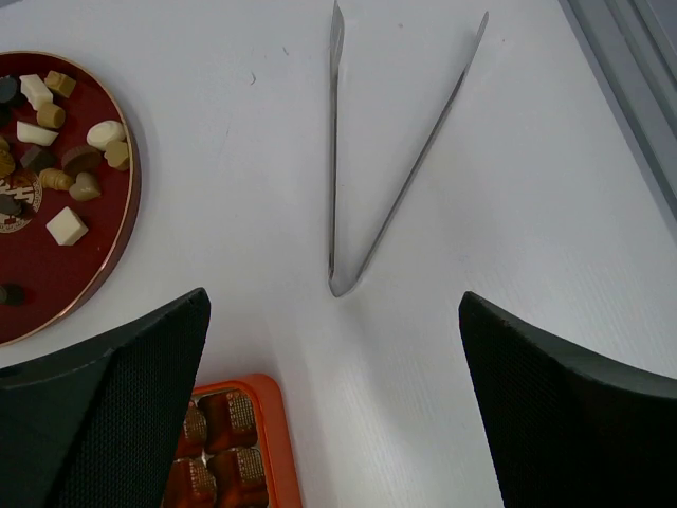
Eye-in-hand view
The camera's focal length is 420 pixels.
Ranking the spot at pixel (592, 31) and the spot at pixel (481, 370) by distance from the camera, which comes out farther? Format: JSON

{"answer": "spot at pixel (592, 31)"}

What's the depth to the tweezers located at (334, 159) in cm? Roughly is fine. Format: JSON

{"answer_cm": 38}

What is the true 3D distance from the spot at pixel (592, 31) to the spot at pixel (540, 30) in cm? Roughly is fine. Format: JSON

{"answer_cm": 4}

In this picture, how far from the camera is the spot at pixel (53, 26) in cm? Roughly is fine. Format: JSON

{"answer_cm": 46}

distance camera the spot at pixel (410, 68)
(Unit: cm) Roughly is fine. Format: JSON

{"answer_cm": 38}

How far are the tweezers located at (334, 159) and the spot at pixel (410, 68) from each other in cm? Roughly is fine. Format: JSON

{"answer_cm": 11}

What's the camera depth reading for the spot at pixel (367, 50) in cm? Roughly is fine. Format: JSON

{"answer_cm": 39}

Depth estimate for the spot at pixel (204, 268), please. (Unit: cm) Roughly is fine. Format: JSON

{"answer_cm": 38}

